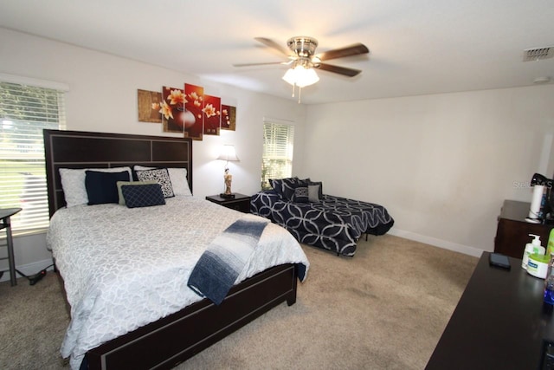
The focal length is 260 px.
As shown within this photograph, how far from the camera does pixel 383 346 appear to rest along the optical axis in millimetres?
2066

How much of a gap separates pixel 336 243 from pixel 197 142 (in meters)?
2.57

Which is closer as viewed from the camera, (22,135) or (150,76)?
(22,135)

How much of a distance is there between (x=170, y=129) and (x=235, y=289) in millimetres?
2615

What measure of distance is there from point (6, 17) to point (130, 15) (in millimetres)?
1180

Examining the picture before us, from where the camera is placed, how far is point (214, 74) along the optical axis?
3.71m

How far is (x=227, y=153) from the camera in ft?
13.8

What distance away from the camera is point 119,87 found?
10.5 ft

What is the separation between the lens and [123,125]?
330 cm

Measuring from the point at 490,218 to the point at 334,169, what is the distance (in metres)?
2.65

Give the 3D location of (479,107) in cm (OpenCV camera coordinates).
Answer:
(294, -113, 381)

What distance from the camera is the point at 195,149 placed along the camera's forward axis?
4.07 m

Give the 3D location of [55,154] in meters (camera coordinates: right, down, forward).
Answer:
(-2.35, -0.32, 2.79)

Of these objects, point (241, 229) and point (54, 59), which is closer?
point (241, 229)

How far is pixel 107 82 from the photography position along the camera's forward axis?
3113mm

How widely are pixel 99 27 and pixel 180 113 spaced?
1499 mm

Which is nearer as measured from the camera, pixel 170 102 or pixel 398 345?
pixel 398 345

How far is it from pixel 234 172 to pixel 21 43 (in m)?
2.95

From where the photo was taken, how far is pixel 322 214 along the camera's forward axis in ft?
12.6

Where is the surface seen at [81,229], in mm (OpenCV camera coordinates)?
(-1555, 352, 2090)

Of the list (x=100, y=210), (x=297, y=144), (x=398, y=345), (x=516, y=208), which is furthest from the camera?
(x=297, y=144)

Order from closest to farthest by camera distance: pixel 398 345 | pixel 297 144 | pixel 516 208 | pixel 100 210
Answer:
pixel 398 345 → pixel 100 210 → pixel 516 208 → pixel 297 144

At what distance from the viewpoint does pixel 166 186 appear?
3.35 m
